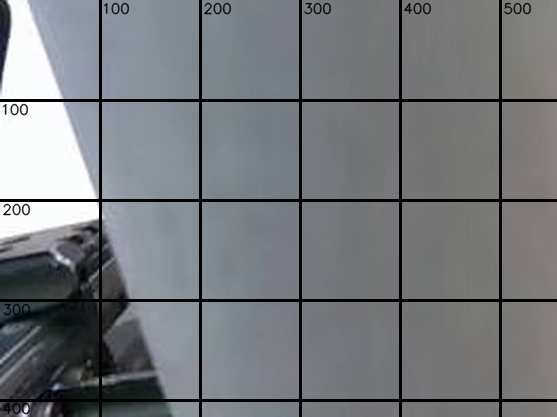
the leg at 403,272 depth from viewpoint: 46 millimeters.
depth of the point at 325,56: 43 millimeters.
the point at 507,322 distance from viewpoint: 47 millimeters.
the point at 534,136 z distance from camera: 43 millimeters.
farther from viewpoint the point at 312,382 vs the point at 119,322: The point at 119,322.
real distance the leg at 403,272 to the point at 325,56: 12 millimeters.
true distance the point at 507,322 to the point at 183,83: 22 millimeters.
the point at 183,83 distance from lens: 48 millimeters.
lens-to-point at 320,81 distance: 43 millimeters.
